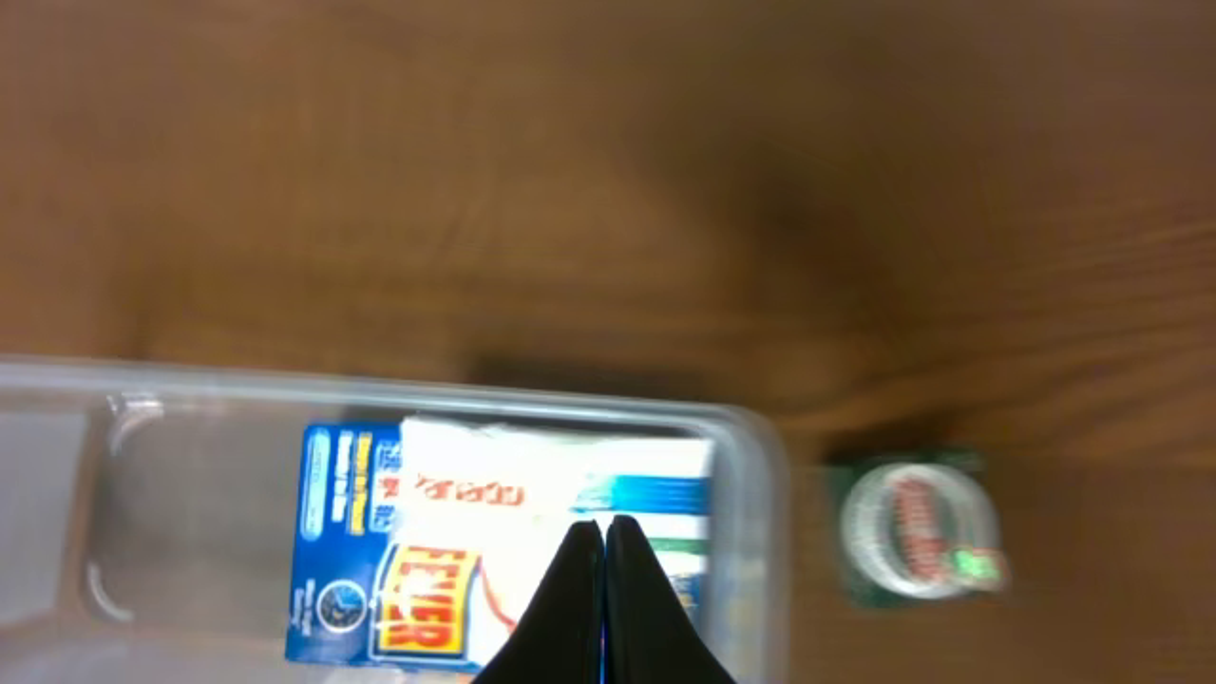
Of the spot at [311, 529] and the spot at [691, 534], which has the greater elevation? It's the spot at [691, 534].
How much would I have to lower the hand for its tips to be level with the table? The drop is 206 millimetres.
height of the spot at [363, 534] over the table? It's 31 millimetres up.
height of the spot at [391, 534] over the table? Its height is 31 millimetres.
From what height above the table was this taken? It's 304 millimetres up.
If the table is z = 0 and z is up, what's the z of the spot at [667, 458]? Its height is 53 millimetres.
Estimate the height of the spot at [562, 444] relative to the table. It's 51 millimetres up.
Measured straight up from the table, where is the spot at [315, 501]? Its height is 31 millimetres.
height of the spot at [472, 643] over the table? It's 28 millimetres up.
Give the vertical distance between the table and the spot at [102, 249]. It's 0 millimetres up.
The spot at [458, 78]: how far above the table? It's 0 millimetres up.
